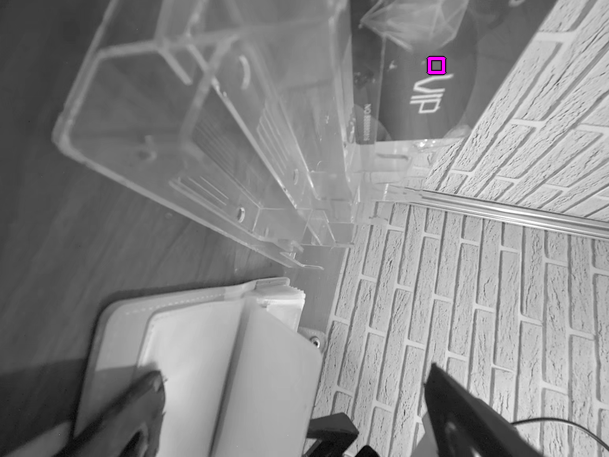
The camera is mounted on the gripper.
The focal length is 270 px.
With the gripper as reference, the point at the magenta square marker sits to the right.
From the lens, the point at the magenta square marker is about 0.092m away.
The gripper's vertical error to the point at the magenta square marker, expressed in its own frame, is 0.093m up.
